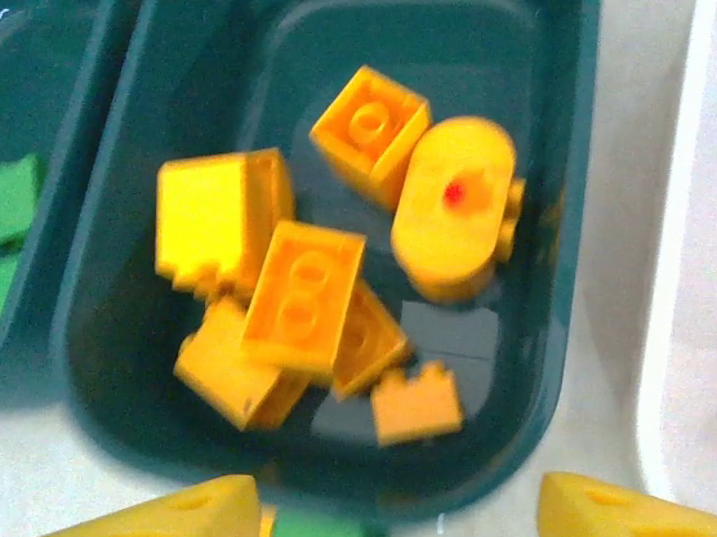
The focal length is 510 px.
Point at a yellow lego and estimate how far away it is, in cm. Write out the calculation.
Position in the image: (366, 134)
Edges: (327, 109), (409, 156)
Apparent span = √((409 − 327)² + (156 − 109)²) = 95 px
Actual span ≈ 3.6 cm
Distance from the camera = focal length × actual span ÷ apparent span = 510 × 3.6 ÷ 95 = 19.3 cm
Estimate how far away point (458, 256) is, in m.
0.178
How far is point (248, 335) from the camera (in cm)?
16.5
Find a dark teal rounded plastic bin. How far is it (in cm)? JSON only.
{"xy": [227, 76], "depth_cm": 23.2}
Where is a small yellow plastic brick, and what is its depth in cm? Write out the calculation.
Position in the image: (418, 408)
Edges: (373, 411), (457, 393)
Apparent span = √((457 − 373)² + (411 − 393)²) = 86 px
Actual span ≈ 3.2 cm
Distance from the camera = focal length × actual span ÷ apparent span = 510 × 3.2 ÷ 86 = 19.0 cm
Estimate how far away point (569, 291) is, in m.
0.137
